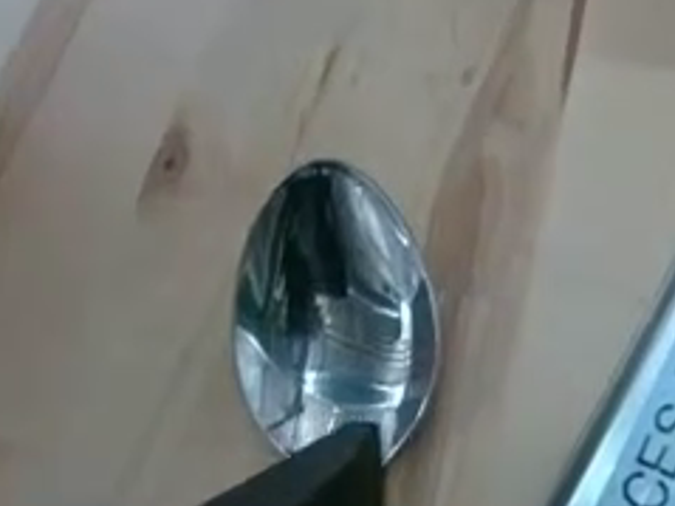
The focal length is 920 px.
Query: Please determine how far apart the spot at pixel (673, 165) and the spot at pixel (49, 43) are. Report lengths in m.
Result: ~0.148 m
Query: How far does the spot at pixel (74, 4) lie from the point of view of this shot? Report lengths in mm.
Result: I'd estimate 243 mm.
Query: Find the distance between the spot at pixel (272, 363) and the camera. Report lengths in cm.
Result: Its depth is about 17.5 cm.
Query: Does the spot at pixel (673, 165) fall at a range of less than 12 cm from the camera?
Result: No.
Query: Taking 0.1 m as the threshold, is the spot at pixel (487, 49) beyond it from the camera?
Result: Yes.
